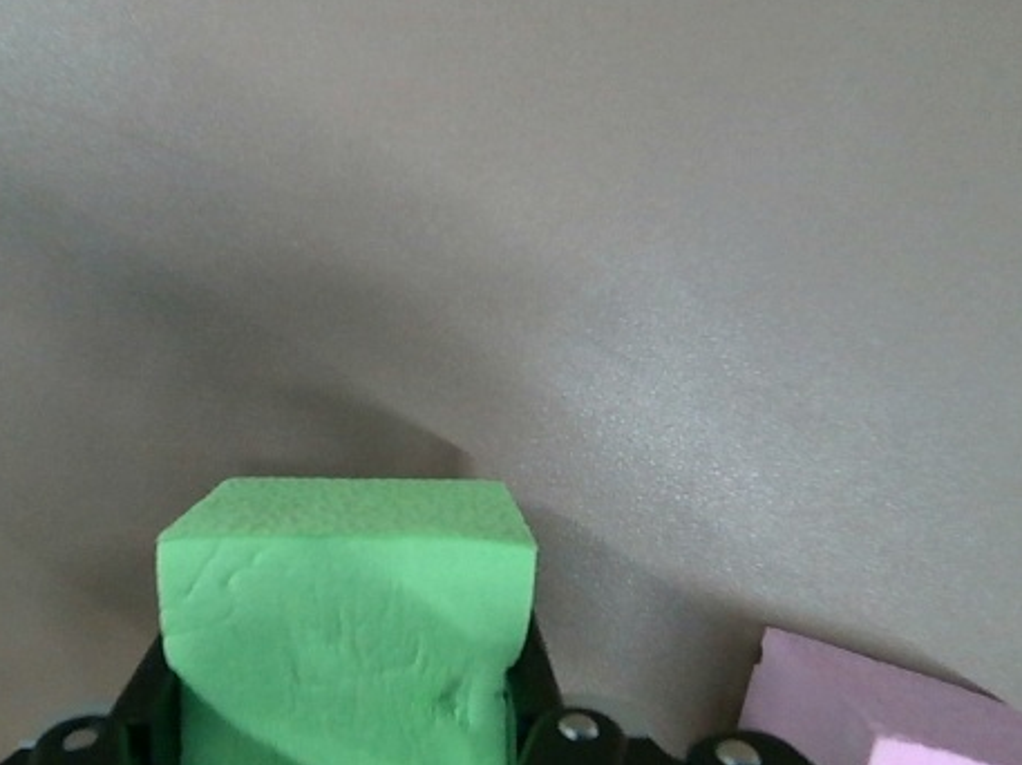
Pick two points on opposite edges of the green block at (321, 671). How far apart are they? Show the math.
Actual span ≈ 5.1 cm
Edges: (177, 671), (504, 671)
Span in the image = 504 - 177 = 327 px
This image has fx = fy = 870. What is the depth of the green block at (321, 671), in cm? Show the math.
Distance from the camera = focal length × actual span / span in the image = 870 × 5.1 / 327 = 13.6 cm
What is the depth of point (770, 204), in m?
0.207
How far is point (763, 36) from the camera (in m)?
0.208
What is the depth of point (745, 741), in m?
0.106
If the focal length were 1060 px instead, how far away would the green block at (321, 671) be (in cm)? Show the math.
Distance from the camera = focal length × actual span / span in the image = 1060 × 5.1 / 327 = 16.5 cm
